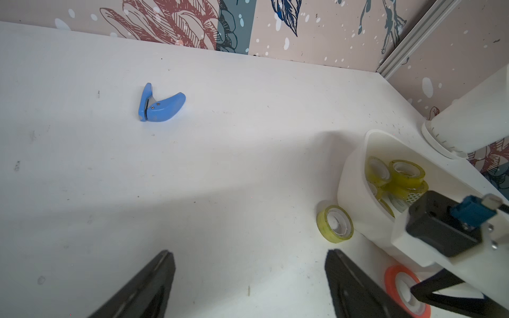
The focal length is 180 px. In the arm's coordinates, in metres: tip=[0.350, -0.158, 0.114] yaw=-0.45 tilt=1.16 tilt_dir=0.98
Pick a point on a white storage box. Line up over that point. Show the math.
White storage box: pixel (355, 187)
Going straight down, the gripper lands at: (219, 278)
Gap right in the image ≈ 0.163 m
Gap up in the image ≈ 0.093 m
Image right, in the arm's axes = (cos(yaw), sin(yaw)) = (cos(-0.45), sin(-0.45)) = (0.900, -0.435)
Image up, in the arm's axes = (-sin(yaw), cos(yaw)) = (0.435, 0.900)
Move = gap right · image right + gap up · image up = 0.163 · (0.900, -0.435) + 0.093 · (0.435, 0.900) = (0.187, 0.013) m
New position = tip + move = (0.350, -0.158) + (0.187, 0.013) = (0.537, -0.145) m
Length of the move = √(0.187² + 0.013²) = 0.187 m
Already lined up (within 0.02 m)? 0.187 ≥ 0.02, so no
